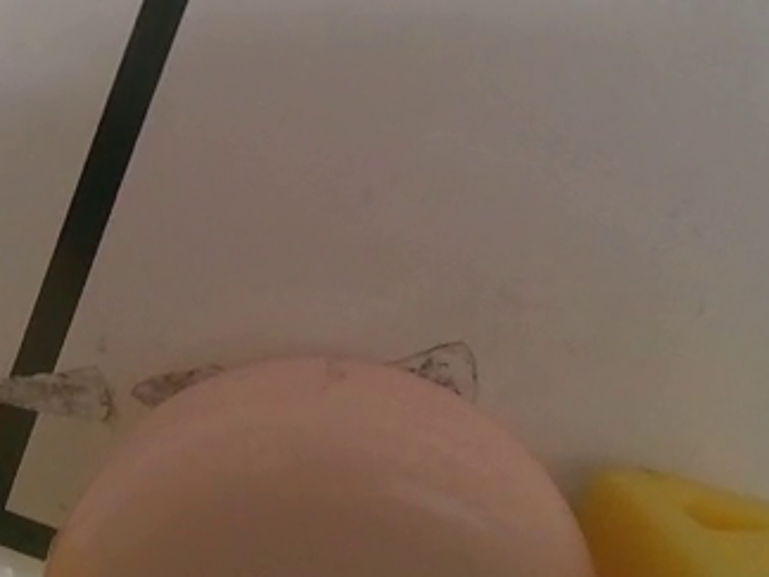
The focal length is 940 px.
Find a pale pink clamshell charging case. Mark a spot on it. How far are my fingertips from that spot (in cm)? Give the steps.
Where the fingertips would meet: pixel (269, 524), depth ≈ 9.3 cm
Pale pink clamshell charging case: pixel (321, 549), depth ≈ 7.5 cm
Forward = object depth - fingertip depth = 7.5 - 9.3 = -1.8 cm
Right of the fingertips ≈ 0.4 cm
Down from the fingertips ≈ -0.5 cm
Straight-line distance = √(forward² + right² + down²) = √((-1.8)² + 0.4² + (-0.5)²) = 1.9 cm
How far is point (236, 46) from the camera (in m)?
0.086
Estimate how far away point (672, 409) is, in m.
0.090
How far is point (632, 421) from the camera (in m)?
0.090
